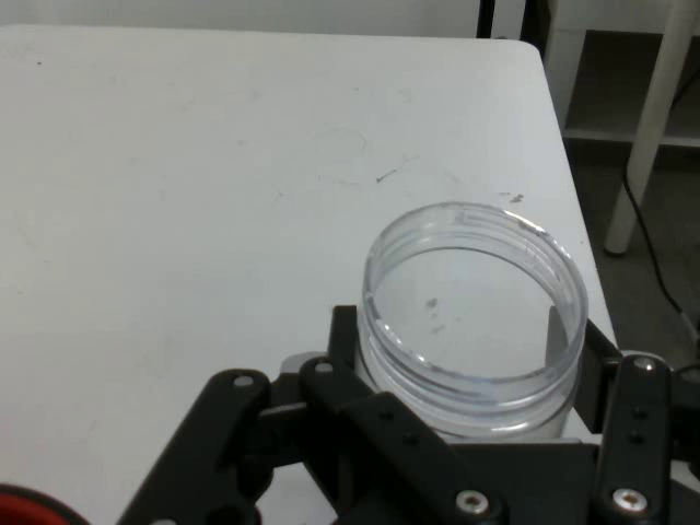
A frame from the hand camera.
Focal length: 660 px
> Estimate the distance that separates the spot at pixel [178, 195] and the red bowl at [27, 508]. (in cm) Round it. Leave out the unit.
29
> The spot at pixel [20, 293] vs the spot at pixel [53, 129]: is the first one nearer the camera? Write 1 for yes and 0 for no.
1
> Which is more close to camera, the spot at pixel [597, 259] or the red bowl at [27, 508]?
red bowl at [27, 508]
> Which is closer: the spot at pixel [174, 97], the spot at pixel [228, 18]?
spot at pixel [174, 97]
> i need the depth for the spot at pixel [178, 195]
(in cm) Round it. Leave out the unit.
50
